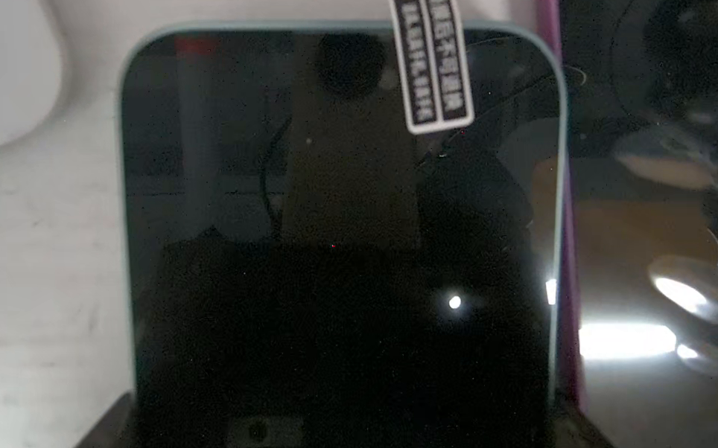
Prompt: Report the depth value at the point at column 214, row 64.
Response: About 8.2 centimeters

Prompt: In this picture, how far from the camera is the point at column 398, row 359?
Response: About 9.6 centimeters

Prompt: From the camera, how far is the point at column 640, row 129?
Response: About 8.4 centimeters

